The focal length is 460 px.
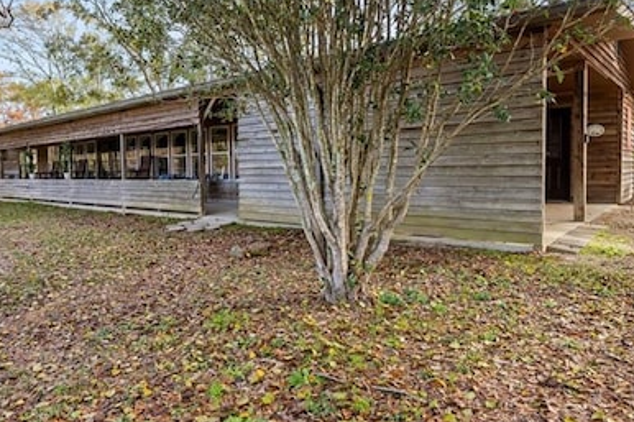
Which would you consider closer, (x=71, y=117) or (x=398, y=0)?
(x=398, y=0)

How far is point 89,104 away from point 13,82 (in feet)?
14.0

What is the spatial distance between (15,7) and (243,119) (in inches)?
192

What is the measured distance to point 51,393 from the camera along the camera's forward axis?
125 inches

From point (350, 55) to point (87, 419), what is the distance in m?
3.12

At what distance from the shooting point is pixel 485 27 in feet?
12.0

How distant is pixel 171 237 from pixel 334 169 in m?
5.38

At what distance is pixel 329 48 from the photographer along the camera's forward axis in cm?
355

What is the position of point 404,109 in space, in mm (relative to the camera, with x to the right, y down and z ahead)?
(734, -884, 3900)

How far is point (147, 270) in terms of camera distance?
602 centimetres

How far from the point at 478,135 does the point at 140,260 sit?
201 inches

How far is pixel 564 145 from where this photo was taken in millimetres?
10992

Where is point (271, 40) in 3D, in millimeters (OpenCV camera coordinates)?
(-362, -1353, 3449)

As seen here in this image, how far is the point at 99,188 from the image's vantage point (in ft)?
42.9

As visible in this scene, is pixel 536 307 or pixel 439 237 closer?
pixel 536 307

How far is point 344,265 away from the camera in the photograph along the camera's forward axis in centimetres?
407

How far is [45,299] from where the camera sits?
499 cm

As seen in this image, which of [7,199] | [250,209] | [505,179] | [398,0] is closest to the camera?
[398,0]

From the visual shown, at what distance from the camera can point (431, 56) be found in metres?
3.85

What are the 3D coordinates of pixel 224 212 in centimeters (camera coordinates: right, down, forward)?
(-220, 0, 1060)

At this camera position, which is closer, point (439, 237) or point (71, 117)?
point (439, 237)

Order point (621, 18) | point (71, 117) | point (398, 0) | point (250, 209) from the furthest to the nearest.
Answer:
1. point (71, 117)
2. point (250, 209)
3. point (621, 18)
4. point (398, 0)

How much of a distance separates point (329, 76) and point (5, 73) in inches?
934
